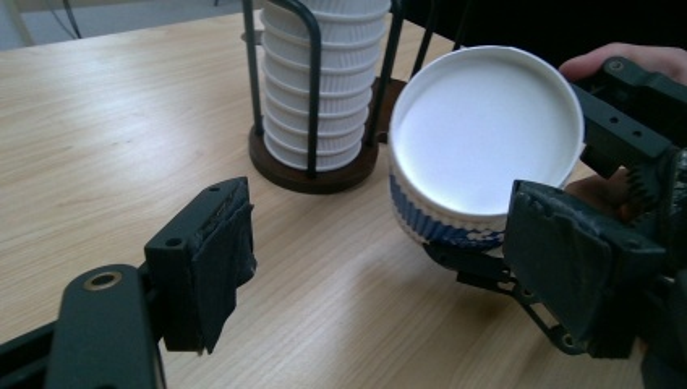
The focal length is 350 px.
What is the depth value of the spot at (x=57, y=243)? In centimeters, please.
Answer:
20.7 centimeters
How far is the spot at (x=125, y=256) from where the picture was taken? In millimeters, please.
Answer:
207 millimeters
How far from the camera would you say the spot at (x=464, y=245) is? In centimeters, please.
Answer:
16.3 centimeters
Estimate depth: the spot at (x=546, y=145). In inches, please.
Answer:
5.5 inches
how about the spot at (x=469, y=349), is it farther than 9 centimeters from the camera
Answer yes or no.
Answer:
yes
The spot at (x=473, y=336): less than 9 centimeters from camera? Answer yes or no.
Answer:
no
